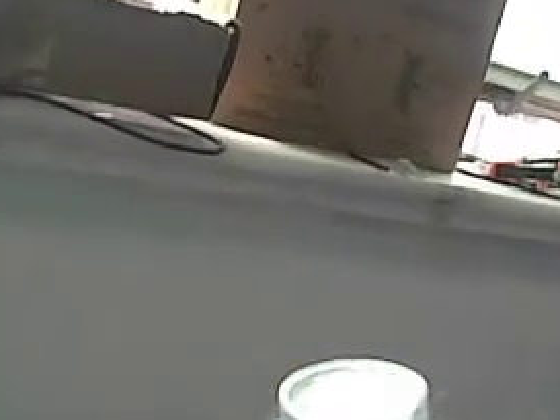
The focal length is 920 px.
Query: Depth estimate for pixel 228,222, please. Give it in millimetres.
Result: It's about 517 mm away.
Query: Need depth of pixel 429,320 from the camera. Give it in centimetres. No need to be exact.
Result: 61 cm or so.
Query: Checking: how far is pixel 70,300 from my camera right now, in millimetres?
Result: Looks like 486 mm.
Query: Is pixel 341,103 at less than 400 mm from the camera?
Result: No.
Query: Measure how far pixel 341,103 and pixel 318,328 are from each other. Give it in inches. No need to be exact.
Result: About 5 in, straight-line.
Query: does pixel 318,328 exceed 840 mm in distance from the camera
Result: No.
